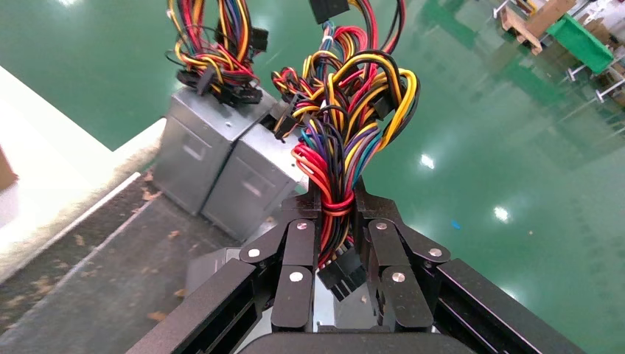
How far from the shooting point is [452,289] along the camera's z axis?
3.62 inches

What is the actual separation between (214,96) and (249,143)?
54 mm

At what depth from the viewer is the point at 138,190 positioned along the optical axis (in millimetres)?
342

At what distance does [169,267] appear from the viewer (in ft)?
1.033

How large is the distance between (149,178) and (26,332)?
16.6 cm

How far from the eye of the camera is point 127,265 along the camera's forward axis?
0.984 feet

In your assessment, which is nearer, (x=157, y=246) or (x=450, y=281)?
(x=450, y=281)

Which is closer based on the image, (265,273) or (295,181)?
(265,273)

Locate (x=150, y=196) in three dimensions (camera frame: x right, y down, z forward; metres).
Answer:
(-0.176, 0.017, 0.343)

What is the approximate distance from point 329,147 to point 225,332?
0.083 m

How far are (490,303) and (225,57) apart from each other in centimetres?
25.8

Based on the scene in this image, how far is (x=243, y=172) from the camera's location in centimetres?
28.5

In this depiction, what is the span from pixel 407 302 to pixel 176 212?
317 mm

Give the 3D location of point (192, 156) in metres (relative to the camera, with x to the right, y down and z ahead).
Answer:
(-0.110, -0.022, 0.290)

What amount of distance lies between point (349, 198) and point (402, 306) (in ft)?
0.223

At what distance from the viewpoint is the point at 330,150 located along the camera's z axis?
140 mm

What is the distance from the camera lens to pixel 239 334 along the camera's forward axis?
91 millimetres

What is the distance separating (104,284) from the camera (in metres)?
0.284

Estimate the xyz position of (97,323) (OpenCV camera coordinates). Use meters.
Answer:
(-0.182, 0.120, 0.268)

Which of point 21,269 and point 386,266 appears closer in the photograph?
point 386,266

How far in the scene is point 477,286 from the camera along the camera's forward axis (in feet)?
0.285
